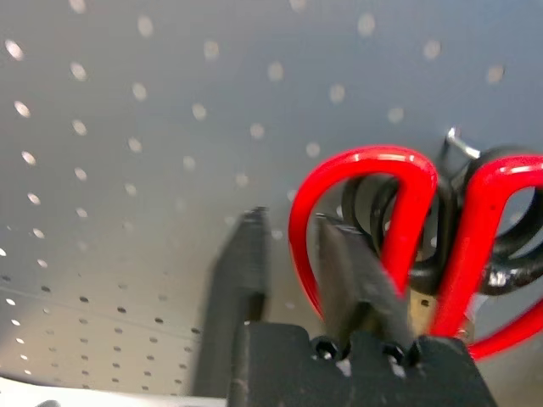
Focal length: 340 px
Query: ok so the surface at (363, 164) and the surface at (37, 186), which one is further away from the camera in this shot
Result: the surface at (37, 186)
Query: What distance separates the surface at (83, 376) from the camera, in cm? Write numbers in words.
Result: twenty-six centimetres
Query: What depth would a depth sensor at the camera report for the surface at (61, 377), in cm? Write numbers in words.
Result: twenty-six centimetres
Query: The surface at (288, 209) vs the surface at (461, 19), which is nearer the lens?
Result: the surface at (461, 19)
Query: Camera distance of the surface at (134, 89), in cm? Write numbers in words.
Result: thirteen centimetres
Query: Distance between the surface at (37, 186) and the surface at (363, 164) please
(Unit: cm) Write numbers in words.
Result: fifteen centimetres
